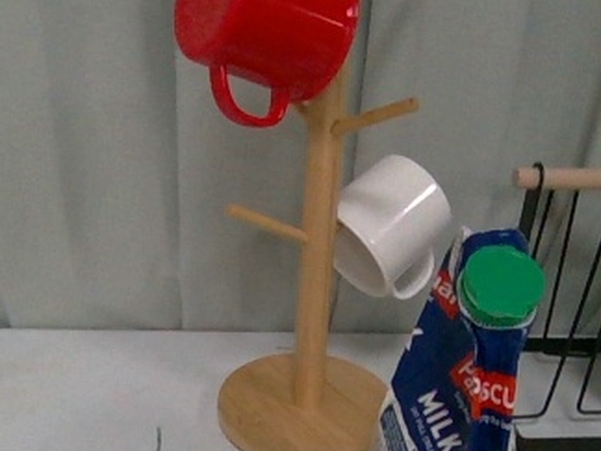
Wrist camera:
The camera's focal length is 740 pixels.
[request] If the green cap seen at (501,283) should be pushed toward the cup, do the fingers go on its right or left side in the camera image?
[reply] right
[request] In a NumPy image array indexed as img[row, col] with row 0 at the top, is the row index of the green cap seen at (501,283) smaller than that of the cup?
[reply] no
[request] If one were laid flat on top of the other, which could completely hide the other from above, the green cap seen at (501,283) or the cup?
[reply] the cup
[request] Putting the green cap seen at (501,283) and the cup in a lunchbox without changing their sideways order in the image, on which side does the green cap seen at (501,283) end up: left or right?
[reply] right
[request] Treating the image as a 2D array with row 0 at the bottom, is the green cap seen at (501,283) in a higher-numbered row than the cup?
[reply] no
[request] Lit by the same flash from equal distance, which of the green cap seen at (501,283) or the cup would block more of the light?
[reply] the cup
